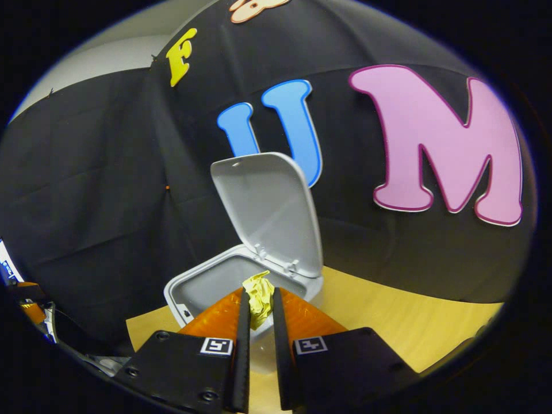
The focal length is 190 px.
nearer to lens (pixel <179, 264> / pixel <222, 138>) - Pixel <222, 138>
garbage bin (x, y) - <206, 282>
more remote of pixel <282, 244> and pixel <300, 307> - Pixel <282, 244>
